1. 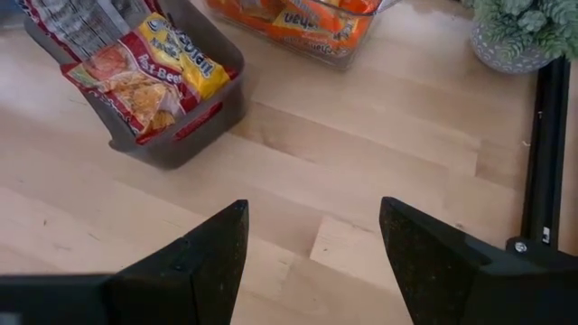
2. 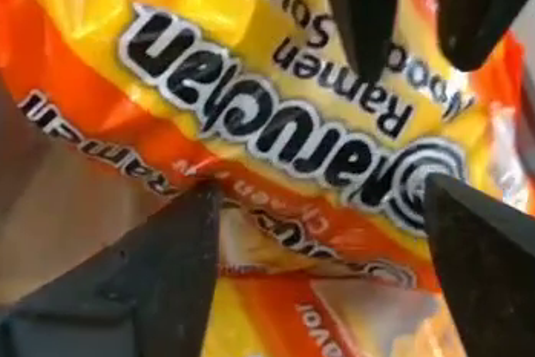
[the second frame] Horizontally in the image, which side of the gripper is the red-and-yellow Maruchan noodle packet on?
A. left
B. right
A
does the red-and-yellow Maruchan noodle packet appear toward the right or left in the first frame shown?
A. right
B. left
B
